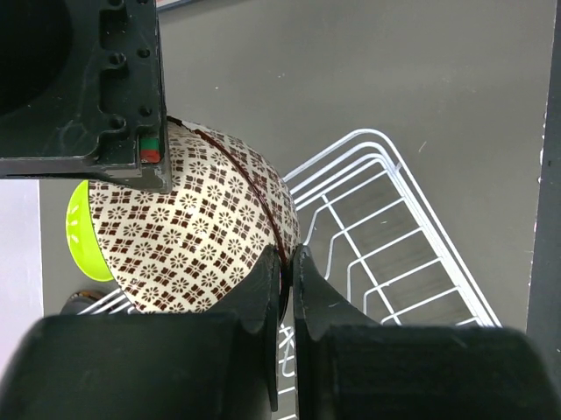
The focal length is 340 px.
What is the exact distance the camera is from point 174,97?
1.437ft

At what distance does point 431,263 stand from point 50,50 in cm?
31.5

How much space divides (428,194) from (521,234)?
0.080m

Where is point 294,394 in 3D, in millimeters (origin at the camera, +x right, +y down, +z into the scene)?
(11, 207, 382)

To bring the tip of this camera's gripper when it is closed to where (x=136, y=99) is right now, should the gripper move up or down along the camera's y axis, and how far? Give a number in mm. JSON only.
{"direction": "up", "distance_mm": 52}

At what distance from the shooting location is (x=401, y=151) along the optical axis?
1.056 ft

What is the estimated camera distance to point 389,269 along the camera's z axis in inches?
13.13

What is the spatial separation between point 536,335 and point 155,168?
12.90 inches

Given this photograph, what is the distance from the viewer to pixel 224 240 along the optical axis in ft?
0.623

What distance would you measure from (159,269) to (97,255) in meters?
0.379

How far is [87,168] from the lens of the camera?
94mm

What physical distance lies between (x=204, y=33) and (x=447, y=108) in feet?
0.960

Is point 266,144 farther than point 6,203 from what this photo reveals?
No

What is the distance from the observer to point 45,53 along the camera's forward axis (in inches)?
3.31

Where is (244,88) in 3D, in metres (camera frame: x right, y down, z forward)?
(-0.046, -0.140, 0.392)

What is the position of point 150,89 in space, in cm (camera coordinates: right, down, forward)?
(-4.0, -3.6, 10.2)

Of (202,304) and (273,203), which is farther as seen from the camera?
(202,304)

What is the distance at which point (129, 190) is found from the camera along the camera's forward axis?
0.182 meters

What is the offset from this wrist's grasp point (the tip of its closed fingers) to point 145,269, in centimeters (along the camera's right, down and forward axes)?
(-8.0, 1.4, 4.3)

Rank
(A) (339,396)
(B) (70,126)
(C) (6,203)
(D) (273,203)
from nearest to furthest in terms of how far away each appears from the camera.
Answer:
(A) (339,396)
(B) (70,126)
(D) (273,203)
(C) (6,203)

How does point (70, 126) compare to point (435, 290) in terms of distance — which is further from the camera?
point (435, 290)

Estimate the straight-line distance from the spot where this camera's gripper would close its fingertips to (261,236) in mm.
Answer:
35

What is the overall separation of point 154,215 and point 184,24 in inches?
13.24

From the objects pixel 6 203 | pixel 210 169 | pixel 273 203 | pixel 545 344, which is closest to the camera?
pixel 273 203

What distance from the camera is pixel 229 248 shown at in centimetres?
18.9

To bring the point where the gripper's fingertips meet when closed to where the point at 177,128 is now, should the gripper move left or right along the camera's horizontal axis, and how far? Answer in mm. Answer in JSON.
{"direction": "left", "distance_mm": 47}

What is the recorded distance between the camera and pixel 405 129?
319mm
